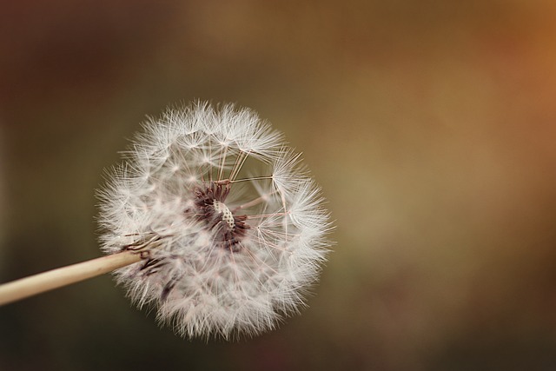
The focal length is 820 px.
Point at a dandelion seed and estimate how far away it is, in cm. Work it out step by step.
Position in the image: (215, 222)
Endpoints: (160, 118), (273, 327)
Apparent span = sqrt((273 - 160)**2 + (327 - 118)**2) = 238 px
Real span ~ 4.2 cm
Distance = focal length * real span / apparent span = 820 * 4.2 / 238 = 14.5 cm
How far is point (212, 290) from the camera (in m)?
0.14
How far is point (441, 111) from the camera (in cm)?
17.7
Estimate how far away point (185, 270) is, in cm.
13.7
